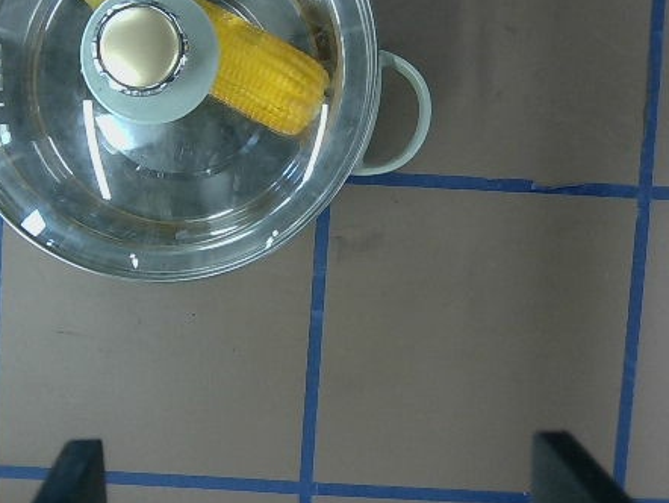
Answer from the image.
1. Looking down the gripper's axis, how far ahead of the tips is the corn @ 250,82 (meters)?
Around 0.271 meters
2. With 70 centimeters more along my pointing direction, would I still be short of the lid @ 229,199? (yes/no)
No
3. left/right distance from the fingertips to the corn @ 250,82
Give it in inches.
Left by 0.8 inches
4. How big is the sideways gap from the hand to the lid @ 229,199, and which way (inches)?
Left by 1.3 inches
